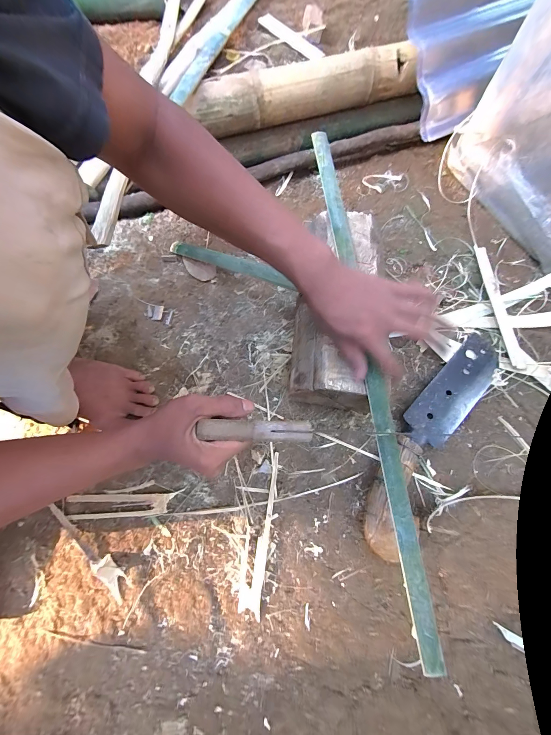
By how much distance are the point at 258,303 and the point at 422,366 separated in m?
0.310

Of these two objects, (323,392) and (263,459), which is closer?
(323,392)

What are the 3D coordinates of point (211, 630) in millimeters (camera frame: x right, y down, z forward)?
(-84, 346, 373)

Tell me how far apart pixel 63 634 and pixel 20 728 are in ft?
0.315

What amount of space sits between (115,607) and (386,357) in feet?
1.567

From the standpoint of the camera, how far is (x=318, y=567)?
0.386 m

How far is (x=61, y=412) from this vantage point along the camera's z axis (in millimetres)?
328

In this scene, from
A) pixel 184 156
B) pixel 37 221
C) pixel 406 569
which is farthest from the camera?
pixel 406 569

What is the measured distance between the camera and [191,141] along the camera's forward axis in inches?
9.42

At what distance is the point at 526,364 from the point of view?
0.450 m

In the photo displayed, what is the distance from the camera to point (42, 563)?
0.392m

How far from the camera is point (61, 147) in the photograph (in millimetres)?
163

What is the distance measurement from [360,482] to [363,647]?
19.4cm

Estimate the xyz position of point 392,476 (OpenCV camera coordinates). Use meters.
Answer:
(0.135, 0.125, 0.325)

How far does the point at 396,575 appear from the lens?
14.83 inches

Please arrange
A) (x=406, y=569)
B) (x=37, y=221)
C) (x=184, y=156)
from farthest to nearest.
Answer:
(x=406, y=569) → (x=184, y=156) → (x=37, y=221)

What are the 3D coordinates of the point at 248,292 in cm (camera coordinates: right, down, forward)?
(-5.0, -14.3, 53.5)

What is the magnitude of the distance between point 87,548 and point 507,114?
941 millimetres

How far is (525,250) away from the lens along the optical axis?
53.9 centimetres

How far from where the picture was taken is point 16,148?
0.136 m

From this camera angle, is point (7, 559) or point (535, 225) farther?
point (535, 225)

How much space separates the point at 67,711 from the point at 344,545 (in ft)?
1.296
